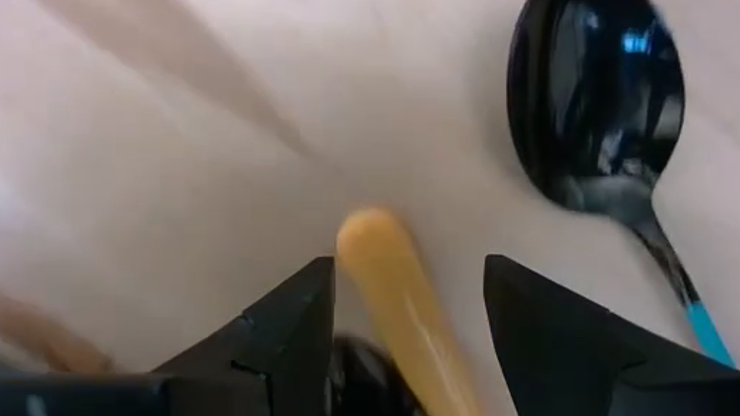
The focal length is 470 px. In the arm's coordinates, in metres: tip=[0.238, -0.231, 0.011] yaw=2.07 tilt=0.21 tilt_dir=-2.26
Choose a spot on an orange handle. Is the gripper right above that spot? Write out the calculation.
Orange handle: pixel (397, 314)
Going straight down, the gripper lands at: (414, 255)
Offset right in the picture: about -0.005 m
Offset up in the picture: about -0.018 m
Picture right, in the arm's axes = (cos(yaw), sin(yaw)) = (cos(2.07), sin(2.07)) = (-0.479, 0.878)
Picture up, in the arm's axes = (-sin(yaw), cos(yaw)) = (-0.878, -0.479)
Move = offset right * picture right + offset up * picture up = -0.005 * (-0.479, 0.878) + (-0.018) * (-0.878, -0.479) = (0.018, 0.004) m
Target = tip + move = (0.238, -0.231) + (0.018, 0.004) = (0.256, -0.227) m
Distance to move = sqrt(0.018^2 + 0.004^2) = 0.018 m
Lined up (within 0.02 m)? 0.018 < 0.02, so yes
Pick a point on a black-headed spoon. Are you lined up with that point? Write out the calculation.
Black-headed spoon: pixel (598, 95)
Going straight down, the gripper lands at: (414, 255)
Offset right in the picture: about 0.039 m
Offset up in the picture: about 0.041 m
Picture right, in the arm's axes = (cos(yaw), sin(yaw)) = (cos(2.07), sin(2.07)) = (-0.479, 0.878)
Picture up, in the arm's axes = (-sin(yaw), cos(yaw)) = (-0.878, -0.479)
Move = offset right * picture right + offset up * picture up = 0.039 * (-0.479, 0.878) + 0.041 * (-0.878, -0.479) = (-0.055, 0.015) m
Target = tip + move = (0.238, -0.231) + (-0.055, 0.015) = (0.183, -0.216) m
Distance to move = sqrt((-0.055)^2 + 0.015^2) = 0.057 m
Lined up (within 0.02 m)? 0.057 >= 0.02, so no
